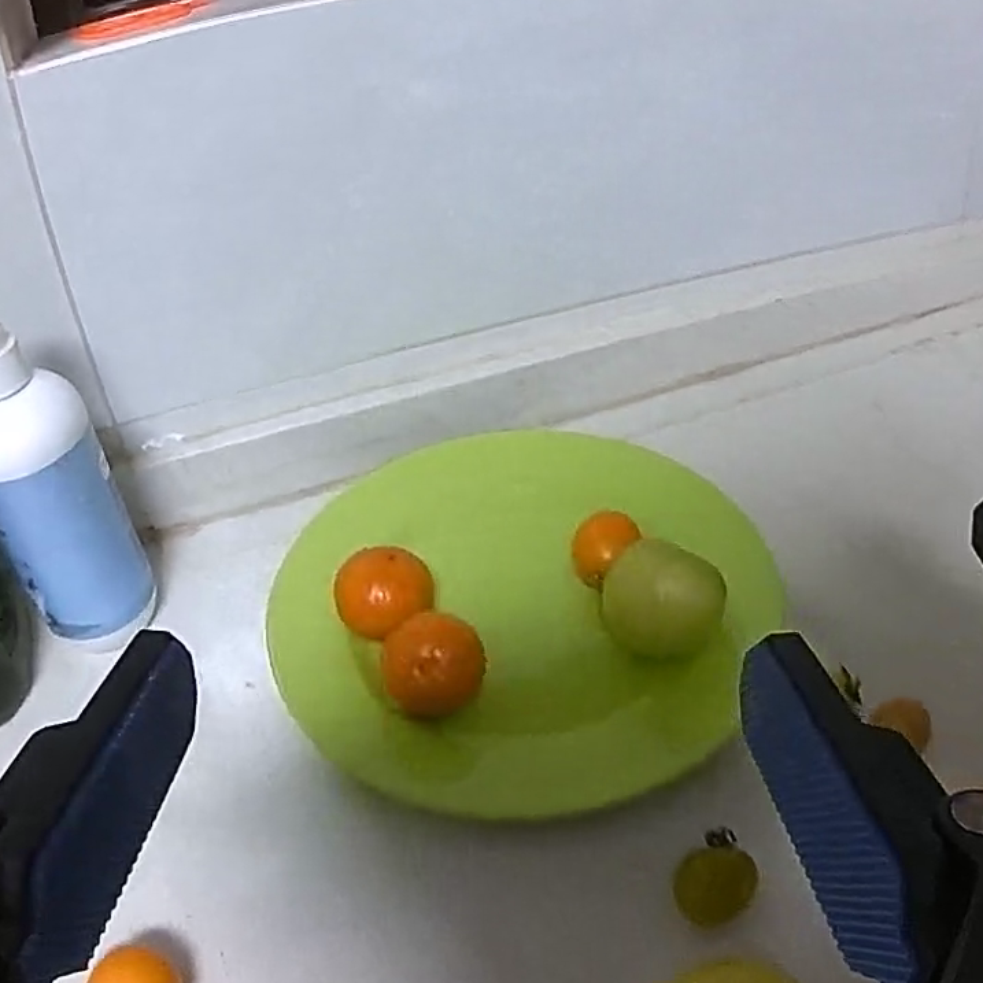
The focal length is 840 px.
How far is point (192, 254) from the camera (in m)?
0.378
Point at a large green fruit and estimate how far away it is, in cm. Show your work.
Pixel: (664, 599)
Opposite edges: (635, 655), (688, 549)
Size in the image = sqrt((688 - 635)**2 + (655 - 549)**2) = 119 px
Physical size ~ 4.7 cm
Distance from the camera = focal length * physical size / size in the image = 840 * 4.7 / 119 = 33.2 cm
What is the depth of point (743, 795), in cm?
28.3
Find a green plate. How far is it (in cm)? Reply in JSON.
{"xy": [572, 723], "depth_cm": 31.6}
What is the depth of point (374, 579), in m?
0.343
